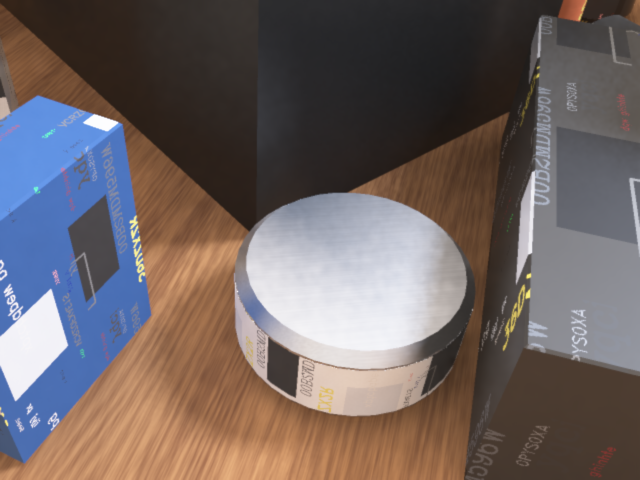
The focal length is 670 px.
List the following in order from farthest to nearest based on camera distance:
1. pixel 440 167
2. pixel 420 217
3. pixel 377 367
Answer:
1. pixel 440 167
2. pixel 420 217
3. pixel 377 367

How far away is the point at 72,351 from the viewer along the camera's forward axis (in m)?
0.211

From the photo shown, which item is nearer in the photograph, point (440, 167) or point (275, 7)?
point (275, 7)

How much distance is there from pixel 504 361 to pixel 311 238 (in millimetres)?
83

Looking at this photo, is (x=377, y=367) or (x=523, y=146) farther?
(x=523, y=146)

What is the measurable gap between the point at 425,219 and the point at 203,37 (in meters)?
0.109

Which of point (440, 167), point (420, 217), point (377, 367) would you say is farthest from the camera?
point (440, 167)

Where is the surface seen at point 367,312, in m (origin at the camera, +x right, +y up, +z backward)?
(0.015, -0.024, -0.217)

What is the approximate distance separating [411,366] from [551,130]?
0.330 feet

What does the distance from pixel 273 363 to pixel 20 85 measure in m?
0.243

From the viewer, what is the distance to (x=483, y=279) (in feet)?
0.924

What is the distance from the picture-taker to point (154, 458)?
8.35 inches

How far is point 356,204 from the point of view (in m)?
0.257

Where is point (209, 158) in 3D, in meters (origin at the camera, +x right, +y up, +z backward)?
(-0.048, 0.036, -0.293)

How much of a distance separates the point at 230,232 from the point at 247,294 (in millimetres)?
75

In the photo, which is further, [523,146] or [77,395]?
[523,146]

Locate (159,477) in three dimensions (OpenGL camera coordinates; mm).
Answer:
(-50, -74, -208)

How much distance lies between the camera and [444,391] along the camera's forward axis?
239mm

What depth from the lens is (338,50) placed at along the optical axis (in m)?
0.257

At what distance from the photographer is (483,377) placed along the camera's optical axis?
22.3 cm

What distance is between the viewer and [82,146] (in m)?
0.185

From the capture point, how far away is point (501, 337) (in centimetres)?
20.5

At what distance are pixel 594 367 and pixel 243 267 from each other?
0.116 metres
